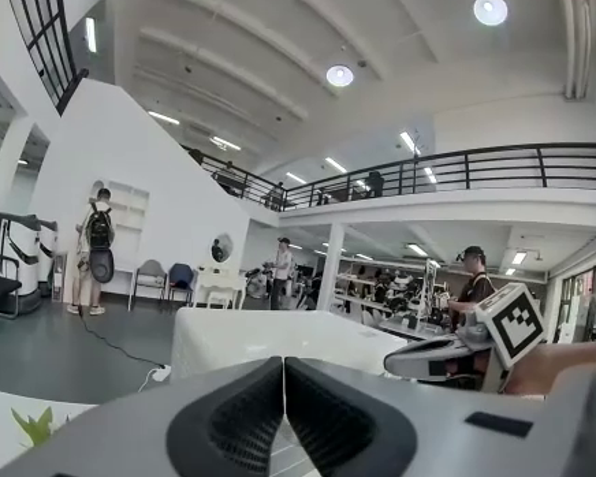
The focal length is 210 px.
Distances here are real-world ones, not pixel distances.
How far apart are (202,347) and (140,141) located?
4059mm

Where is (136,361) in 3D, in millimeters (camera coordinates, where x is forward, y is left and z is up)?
(1382, 1506, -1131)

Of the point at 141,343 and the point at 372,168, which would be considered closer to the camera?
the point at 141,343

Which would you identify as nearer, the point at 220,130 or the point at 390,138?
the point at 390,138

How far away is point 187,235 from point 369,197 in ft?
13.817

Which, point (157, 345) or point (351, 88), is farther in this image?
point (351, 88)

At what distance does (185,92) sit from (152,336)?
720.8cm

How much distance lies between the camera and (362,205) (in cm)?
413.7

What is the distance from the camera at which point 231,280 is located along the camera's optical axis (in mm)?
3522

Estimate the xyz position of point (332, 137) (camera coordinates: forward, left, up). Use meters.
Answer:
(5.886, -1.057, 3.014)

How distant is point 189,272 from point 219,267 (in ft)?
1.915

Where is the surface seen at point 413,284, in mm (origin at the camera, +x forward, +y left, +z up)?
(3225, -1967, -751)

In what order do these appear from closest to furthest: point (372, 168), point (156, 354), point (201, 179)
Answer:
point (156, 354) < point (201, 179) < point (372, 168)

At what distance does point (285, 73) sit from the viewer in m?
4.951

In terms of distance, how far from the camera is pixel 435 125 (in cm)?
364.2

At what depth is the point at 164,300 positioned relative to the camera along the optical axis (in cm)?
312.2

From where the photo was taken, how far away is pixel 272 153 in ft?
25.503

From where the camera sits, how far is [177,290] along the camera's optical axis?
2.996 metres

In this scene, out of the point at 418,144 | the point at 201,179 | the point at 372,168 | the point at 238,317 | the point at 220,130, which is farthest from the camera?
the point at 220,130

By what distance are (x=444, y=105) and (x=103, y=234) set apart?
6.774 meters

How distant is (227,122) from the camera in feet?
22.408

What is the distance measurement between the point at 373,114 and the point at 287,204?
144.20 inches

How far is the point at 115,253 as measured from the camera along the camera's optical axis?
8.436 ft
